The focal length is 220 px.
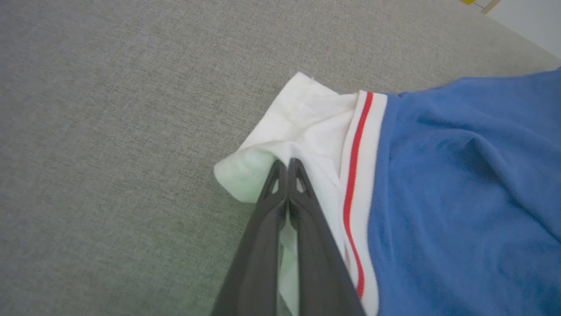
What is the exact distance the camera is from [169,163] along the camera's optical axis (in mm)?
123

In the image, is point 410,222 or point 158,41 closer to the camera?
point 410,222

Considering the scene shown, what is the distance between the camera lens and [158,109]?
13.1 cm

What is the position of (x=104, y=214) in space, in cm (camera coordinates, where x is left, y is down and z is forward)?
(9.4, 3.6, 11.1)

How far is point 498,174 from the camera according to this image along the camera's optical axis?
136 millimetres

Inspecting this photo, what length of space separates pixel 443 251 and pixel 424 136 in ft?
0.244

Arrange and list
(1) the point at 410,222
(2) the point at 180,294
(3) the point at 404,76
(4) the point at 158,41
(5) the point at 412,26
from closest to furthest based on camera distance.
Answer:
(2) the point at 180,294
(1) the point at 410,222
(4) the point at 158,41
(3) the point at 404,76
(5) the point at 412,26

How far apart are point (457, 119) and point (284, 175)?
0.145m

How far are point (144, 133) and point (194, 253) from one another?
7.5 cm

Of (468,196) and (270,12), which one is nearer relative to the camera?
(468,196)

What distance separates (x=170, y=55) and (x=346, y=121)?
128 millimetres

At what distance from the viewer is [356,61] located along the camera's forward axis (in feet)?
0.556

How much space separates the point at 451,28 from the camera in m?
0.214

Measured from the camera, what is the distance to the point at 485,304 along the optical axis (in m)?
0.118

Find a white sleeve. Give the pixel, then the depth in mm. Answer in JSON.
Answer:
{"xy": [302, 127], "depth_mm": 139}

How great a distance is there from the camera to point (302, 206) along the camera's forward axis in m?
0.075

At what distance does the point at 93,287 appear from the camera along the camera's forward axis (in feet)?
0.329

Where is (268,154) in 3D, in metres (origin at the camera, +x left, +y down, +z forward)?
(0.005, 0.002, 0.102)
